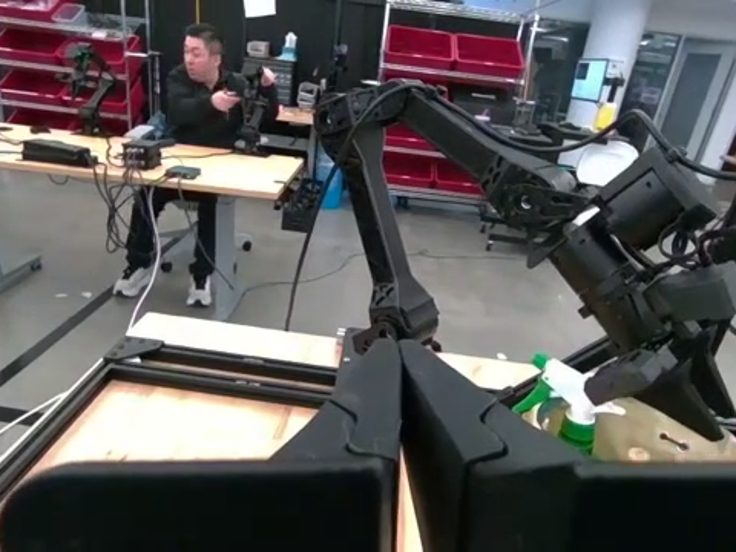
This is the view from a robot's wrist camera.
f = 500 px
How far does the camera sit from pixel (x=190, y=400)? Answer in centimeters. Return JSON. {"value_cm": 63.5}
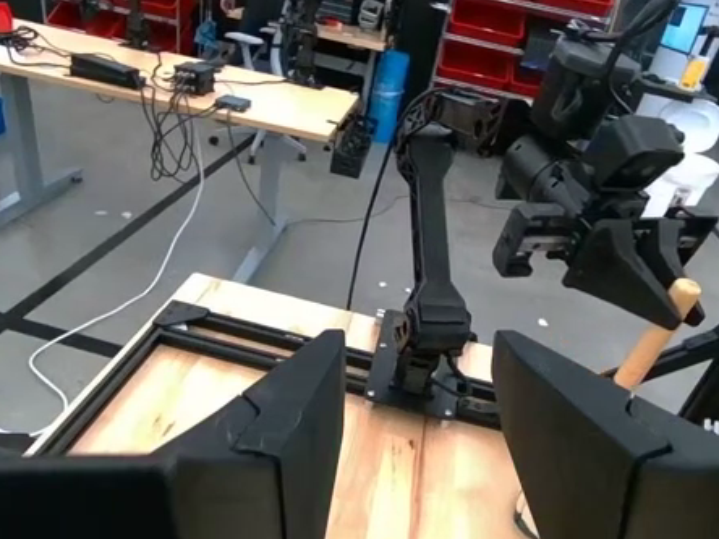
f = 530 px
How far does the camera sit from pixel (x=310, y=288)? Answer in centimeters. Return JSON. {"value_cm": 240.1}
